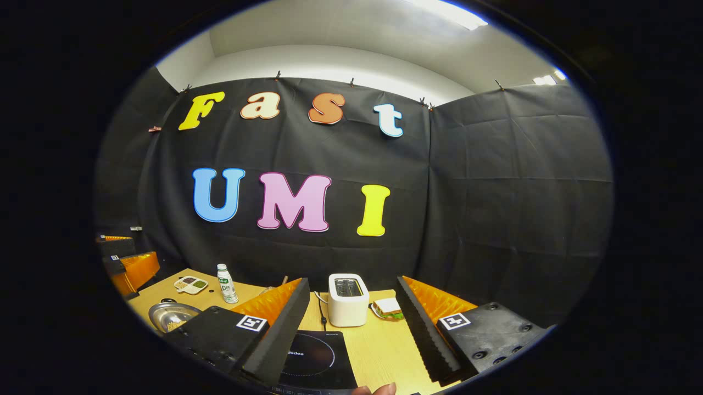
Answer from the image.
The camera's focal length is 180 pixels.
Hey, which is nearer the camera, the surface at (407, 275) or the surface at (319, 274)? Return JSON.
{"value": "surface at (319, 274)"}

Report the depth value at the surface at (278, 88). [inches] Return JSON.
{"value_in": 33}

depth from camera for the surface at (444, 132)
[inches] Return JSON.
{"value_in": 41}

